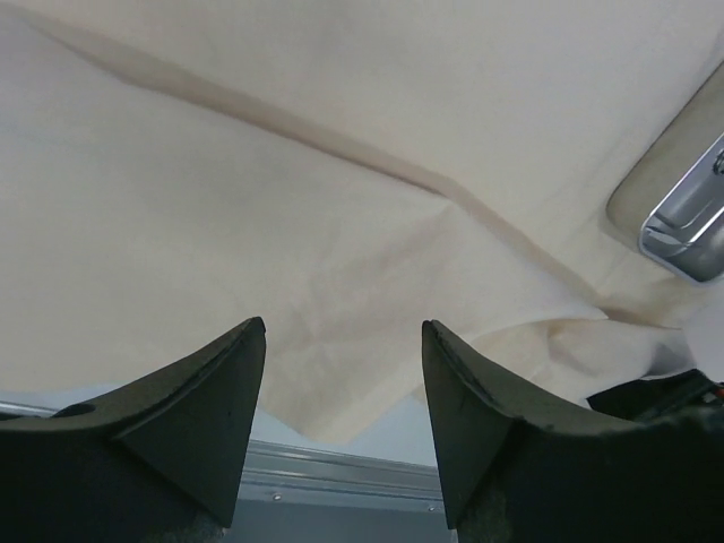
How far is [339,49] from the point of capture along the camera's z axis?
0.24m

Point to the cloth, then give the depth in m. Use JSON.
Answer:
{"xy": [282, 170], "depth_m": 0.274}

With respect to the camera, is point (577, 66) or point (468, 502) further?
point (577, 66)

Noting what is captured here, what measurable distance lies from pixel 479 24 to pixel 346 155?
0.354 ft

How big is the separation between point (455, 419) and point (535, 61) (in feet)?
0.87

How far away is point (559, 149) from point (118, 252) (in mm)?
311

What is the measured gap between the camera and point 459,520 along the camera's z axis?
95mm

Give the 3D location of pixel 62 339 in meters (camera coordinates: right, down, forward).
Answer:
(-0.201, 0.043, 0.298)

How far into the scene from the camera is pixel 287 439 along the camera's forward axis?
0.43m

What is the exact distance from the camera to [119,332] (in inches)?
12.10

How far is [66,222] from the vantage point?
25.5 centimetres

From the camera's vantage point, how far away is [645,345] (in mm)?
454

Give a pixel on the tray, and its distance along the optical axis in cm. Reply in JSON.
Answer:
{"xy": [681, 232], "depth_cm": 42.0}

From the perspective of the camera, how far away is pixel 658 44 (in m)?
0.30

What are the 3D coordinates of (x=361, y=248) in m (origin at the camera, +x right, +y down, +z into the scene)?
(0.001, -0.021, 0.324)

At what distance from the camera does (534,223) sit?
360mm

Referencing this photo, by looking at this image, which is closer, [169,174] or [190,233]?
[169,174]

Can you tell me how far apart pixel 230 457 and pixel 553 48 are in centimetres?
29.8

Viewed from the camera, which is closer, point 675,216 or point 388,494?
point 675,216
